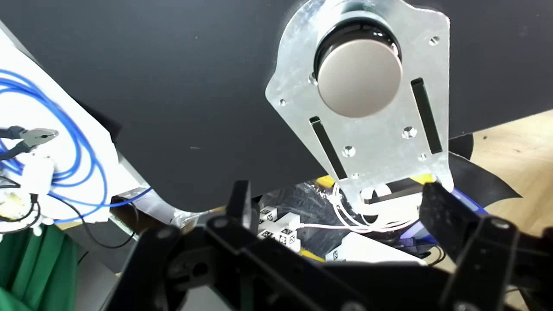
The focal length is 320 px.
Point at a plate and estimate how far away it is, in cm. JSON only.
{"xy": [379, 136], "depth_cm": 35.9}
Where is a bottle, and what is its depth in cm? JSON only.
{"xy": [358, 73], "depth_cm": 20.7}
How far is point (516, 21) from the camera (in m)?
0.292
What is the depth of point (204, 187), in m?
0.481
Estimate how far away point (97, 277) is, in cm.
106.9
